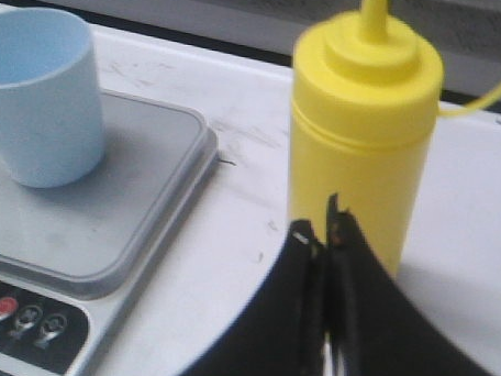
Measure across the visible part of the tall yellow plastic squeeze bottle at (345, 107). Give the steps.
True span ~ 5.9 cm
Endpoints: (293, 97), (433, 125)
Span in pixels = sqrt((433 - 293)**2 + (125 - 97)**2) = 143 px
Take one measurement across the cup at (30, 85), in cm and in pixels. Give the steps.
True span ~ 10.0 cm
Endpoints: (22, 9), (42, 187)
Span in pixels = sqrt((42 - 22)**2 + (187 - 9)**2) = 179 px
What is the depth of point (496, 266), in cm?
34.2
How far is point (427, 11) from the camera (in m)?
0.422
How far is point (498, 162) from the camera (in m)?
0.417
